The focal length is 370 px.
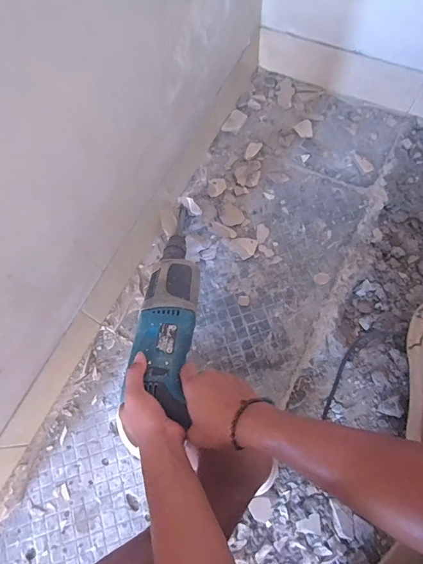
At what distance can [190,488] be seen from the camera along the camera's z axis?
0.41 m

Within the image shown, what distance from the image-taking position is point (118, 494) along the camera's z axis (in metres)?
0.61

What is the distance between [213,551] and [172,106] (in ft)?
2.00

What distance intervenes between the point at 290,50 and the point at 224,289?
550 millimetres

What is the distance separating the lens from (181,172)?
29.74 inches

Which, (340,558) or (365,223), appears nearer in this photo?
(340,558)

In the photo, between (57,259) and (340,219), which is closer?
(57,259)

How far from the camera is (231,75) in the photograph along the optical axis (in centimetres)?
76.4

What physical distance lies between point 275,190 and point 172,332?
41.4 cm

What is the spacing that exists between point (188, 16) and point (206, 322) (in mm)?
492

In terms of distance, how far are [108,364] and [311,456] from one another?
1.389 feet

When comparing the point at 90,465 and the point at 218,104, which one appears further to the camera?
the point at 218,104

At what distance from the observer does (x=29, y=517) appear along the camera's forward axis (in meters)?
0.60

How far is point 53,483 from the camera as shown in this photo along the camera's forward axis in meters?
0.62

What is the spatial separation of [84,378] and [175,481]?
331mm

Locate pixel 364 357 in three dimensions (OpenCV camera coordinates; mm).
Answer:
(283, 141, 688)

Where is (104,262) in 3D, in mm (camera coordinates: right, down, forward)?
(-177, -32, 615)

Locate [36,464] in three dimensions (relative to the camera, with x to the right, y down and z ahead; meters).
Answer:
(-0.295, 0.308, 0.626)

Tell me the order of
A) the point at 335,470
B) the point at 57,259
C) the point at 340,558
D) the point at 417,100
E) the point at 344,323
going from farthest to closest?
1. the point at 417,100
2. the point at 344,323
3. the point at 340,558
4. the point at 57,259
5. the point at 335,470

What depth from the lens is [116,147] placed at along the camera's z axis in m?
0.52

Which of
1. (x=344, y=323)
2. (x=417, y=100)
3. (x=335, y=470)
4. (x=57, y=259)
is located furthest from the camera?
(x=417, y=100)

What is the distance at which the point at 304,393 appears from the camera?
0.68m

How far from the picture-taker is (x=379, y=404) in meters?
0.66
